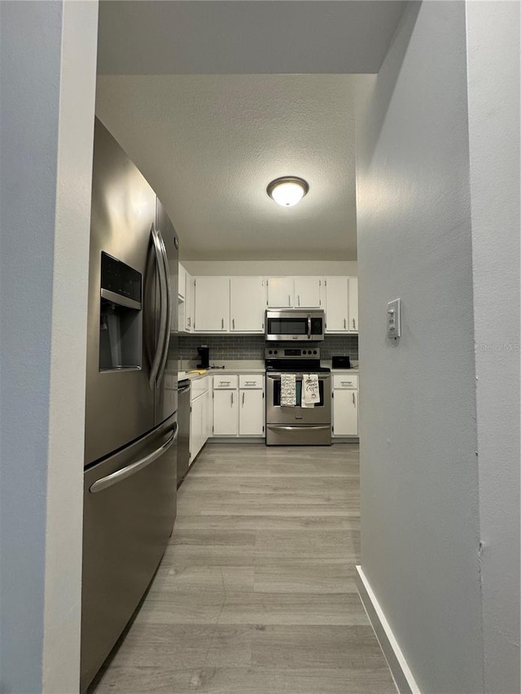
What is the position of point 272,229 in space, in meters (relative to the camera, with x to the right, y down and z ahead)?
(0.14, -1.36, 3.56)

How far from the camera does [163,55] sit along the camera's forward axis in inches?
43.1

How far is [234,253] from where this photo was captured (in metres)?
4.33

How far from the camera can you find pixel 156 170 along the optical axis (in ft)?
7.95

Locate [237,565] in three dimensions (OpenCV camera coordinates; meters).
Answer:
(-0.12, 1.10, 1.55)

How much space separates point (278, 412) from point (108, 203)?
10.2 feet

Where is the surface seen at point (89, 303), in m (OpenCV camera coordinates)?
(-0.50, -0.13, 0.90)

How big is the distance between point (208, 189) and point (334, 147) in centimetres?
111

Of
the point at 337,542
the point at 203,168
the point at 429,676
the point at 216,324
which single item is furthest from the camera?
the point at 216,324

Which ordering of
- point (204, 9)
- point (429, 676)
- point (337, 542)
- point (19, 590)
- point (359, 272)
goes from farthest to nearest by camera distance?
point (337, 542) > point (359, 272) > point (204, 9) > point (429, 676) > point (19, 590)

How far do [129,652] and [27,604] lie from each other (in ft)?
2.58

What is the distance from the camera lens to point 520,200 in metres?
0.61

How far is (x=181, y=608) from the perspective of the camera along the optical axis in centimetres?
128

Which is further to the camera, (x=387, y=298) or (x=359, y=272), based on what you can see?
(x=359, y=272)

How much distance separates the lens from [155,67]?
1.15 meters

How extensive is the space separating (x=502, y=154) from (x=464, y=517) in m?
0.76

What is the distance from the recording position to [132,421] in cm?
114

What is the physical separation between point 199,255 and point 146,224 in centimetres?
319

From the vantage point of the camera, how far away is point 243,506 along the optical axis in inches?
85.9

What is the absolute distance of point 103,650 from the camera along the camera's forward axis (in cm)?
97

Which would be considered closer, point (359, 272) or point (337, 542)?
point (359, 272)

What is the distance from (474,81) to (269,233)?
10.5ft

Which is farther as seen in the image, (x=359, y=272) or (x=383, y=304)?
(x=359, y=272)
